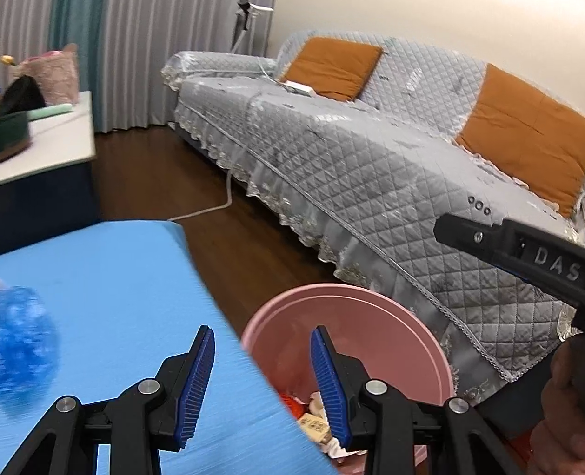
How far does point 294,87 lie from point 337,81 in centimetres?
22.4

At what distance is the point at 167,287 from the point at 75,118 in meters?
0.503

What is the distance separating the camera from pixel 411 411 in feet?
0.208

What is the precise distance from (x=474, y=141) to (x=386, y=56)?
661mm

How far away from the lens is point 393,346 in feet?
1.188

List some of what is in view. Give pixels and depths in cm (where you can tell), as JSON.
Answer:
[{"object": "pink bin", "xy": [362, 314], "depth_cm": 37.9}, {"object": "white side table", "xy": [8, 163]}, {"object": "blue table", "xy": [124, 274], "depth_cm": 26.1}]

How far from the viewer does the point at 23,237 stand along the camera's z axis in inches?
9.70

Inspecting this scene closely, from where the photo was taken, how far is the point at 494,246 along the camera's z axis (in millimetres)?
116

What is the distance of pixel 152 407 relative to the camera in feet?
0.202

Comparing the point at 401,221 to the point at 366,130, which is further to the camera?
the point at 366,130

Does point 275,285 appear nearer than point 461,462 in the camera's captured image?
No

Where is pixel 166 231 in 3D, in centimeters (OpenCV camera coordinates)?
(-16.0, -1.0, 34.1)

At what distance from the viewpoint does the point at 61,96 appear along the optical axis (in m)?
0.544

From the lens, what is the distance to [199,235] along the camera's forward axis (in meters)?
0.891

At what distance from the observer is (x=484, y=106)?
2.587 ft

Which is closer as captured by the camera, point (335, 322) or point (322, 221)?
point (335, 322)

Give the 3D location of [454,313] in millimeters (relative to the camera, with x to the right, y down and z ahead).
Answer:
(327, 142, 494)

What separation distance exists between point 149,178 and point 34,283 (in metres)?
1.084
